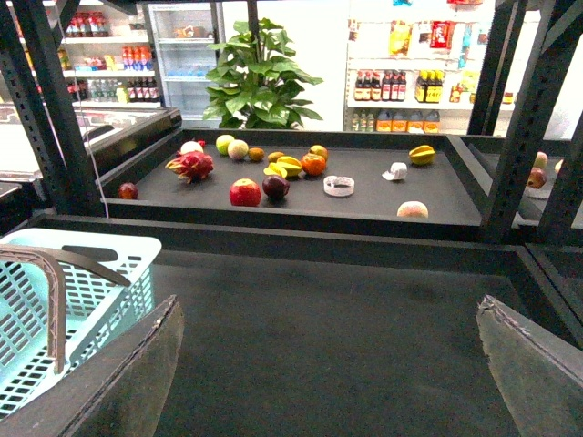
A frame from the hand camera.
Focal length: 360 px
Input: Can the camera see the basket right now? Answer yes or no.
Output: yes
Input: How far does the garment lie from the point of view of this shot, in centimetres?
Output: No garment in view, so I can't say.
